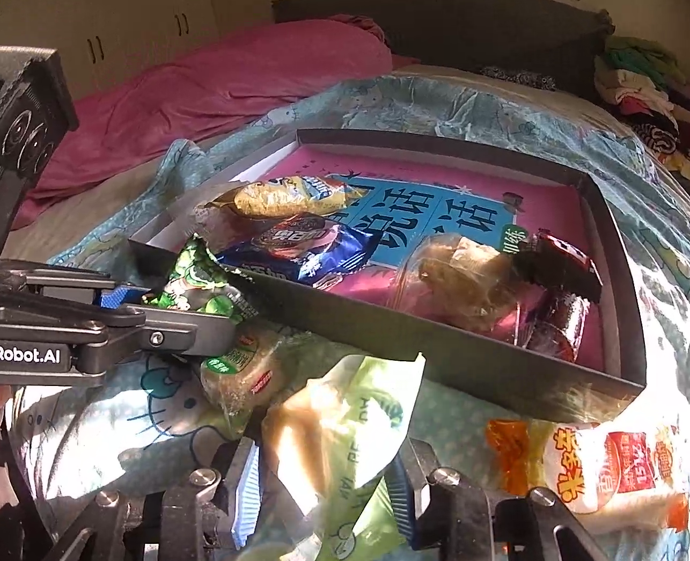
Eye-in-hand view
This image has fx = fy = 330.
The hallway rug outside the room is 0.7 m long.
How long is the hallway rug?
0.7 m
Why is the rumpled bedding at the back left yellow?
It's pink, not yellow.
Which is the far one, the pink quilt @ x=223, y=82 or the spot @ x=561, y=286?
In terms of distance to the camera, between the pink quilt @ x=223, y=82 and the spot @ x=561, y=286 the larger belongs to the pink quilt.
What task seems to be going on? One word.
Sorting
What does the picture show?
Robot grippers handle packaged snacks on a patterned bedsheet, beside a shallow dark-edged box with more snacks inside.
For the log: distance between the spot at pixel x=250, y=164 and the pale green packet @ x=352, y=437? No need to be exact.
The vector from the spot at pixel x=250, y=164 to the pale green packet @ x=352, y=437 has a length of 11 inches.
